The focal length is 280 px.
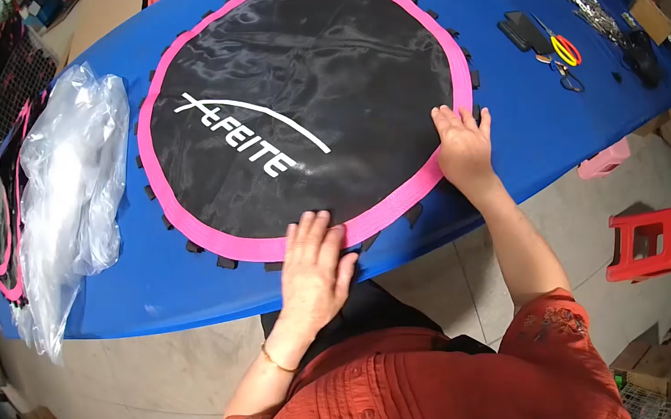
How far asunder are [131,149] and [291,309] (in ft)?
1.626

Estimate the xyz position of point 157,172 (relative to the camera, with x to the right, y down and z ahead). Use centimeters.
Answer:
(-35.7, -6.4, 47.2)

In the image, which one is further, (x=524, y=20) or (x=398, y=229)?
(x=524, y=20)

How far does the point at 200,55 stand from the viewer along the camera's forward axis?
21.44 inches

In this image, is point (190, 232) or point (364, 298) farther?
point (364, 298)

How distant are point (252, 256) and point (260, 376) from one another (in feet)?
0.626

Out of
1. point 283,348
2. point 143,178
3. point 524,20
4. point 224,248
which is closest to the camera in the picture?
point 283,348

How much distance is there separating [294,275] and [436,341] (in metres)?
0.257

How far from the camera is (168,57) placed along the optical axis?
53.9 cm

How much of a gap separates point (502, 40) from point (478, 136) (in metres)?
0.380

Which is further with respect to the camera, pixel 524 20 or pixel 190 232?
pixel 524 20

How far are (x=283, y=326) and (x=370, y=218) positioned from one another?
208 mm

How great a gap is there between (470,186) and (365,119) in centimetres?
21.5

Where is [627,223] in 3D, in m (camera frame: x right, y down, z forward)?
(1.742, 0.146, 0.984)

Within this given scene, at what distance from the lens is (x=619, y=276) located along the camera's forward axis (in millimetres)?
959

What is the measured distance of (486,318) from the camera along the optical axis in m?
1.064

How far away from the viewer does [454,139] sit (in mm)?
387

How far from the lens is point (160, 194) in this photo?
46.3cm

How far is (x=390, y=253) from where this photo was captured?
45.4 centimetres

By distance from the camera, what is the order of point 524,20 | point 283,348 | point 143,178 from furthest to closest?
1. point 524,20
2. point 143,178
3. point 283,348

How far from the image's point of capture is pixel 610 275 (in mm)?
1007

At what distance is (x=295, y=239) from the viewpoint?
39.4 centimetres

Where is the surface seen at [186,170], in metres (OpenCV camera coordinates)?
(-0.288, -0.067, 0.478)
